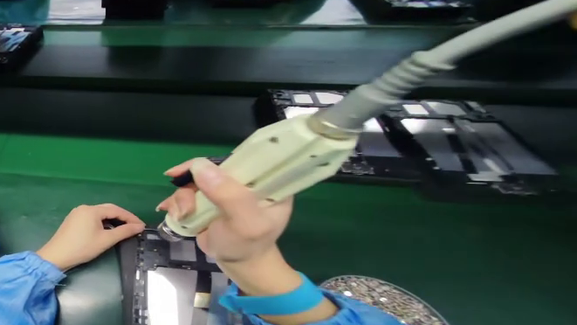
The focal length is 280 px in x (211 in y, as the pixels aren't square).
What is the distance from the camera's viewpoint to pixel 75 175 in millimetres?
319

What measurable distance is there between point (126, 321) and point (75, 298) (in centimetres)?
6.6

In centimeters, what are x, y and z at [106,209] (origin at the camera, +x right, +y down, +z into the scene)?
(-15.7, 6.1, 26.5)

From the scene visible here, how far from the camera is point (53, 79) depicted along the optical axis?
27.08 inches

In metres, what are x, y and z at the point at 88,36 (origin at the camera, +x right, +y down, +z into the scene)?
(-0.468, -0.504, 0.728)

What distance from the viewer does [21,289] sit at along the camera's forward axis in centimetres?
15.2

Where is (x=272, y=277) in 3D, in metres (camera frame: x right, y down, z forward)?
(-0.001, 0.100, 0.217)

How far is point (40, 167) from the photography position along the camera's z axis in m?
0.309

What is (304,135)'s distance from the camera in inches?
6.38

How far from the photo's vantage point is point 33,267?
0.174 meters

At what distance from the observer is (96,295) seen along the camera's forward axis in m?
0.249

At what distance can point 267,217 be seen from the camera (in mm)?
190

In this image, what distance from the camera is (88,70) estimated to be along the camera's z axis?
0.761 meters
